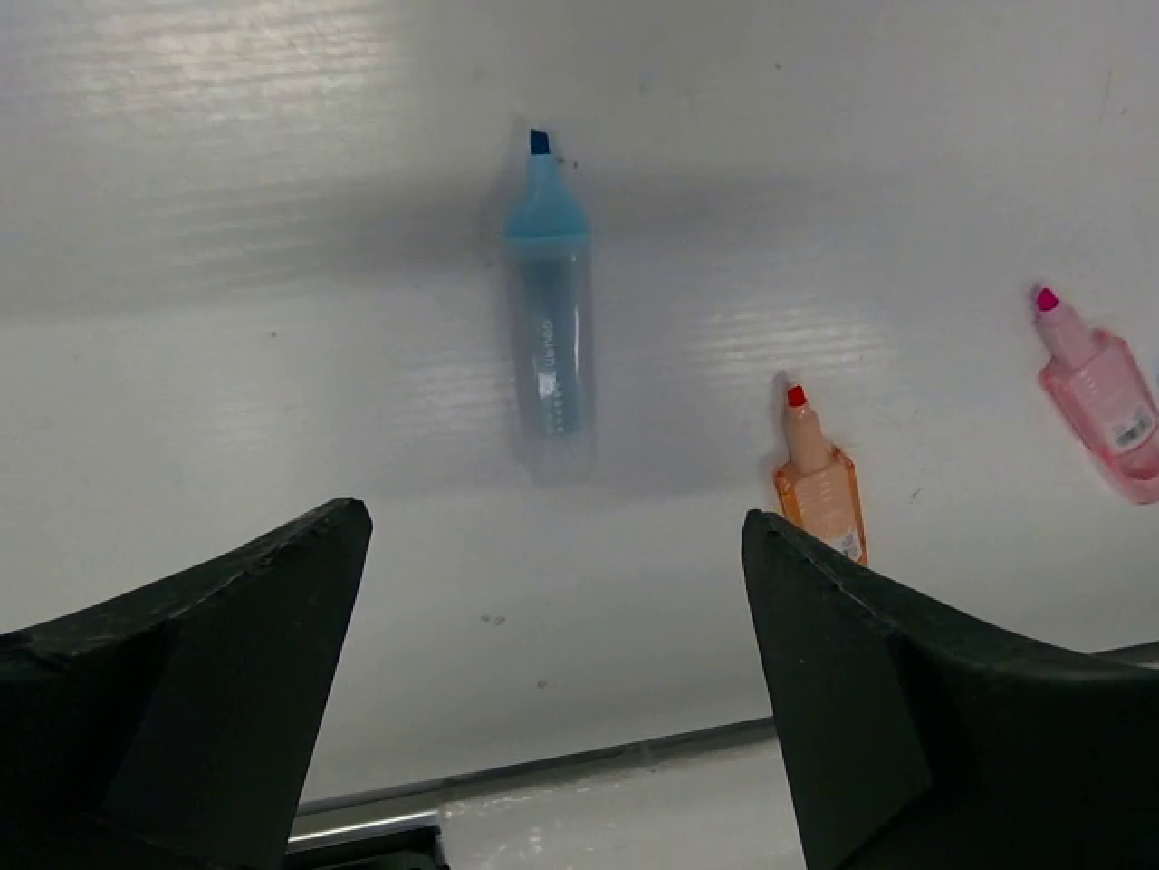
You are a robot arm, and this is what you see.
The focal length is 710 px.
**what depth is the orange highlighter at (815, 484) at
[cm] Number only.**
24.2

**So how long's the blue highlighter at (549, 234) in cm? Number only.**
10.7

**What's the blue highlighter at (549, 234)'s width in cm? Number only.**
2.3

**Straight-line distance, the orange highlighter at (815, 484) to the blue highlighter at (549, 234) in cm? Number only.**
12.3

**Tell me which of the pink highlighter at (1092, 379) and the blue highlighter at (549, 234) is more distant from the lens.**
pink highlighter

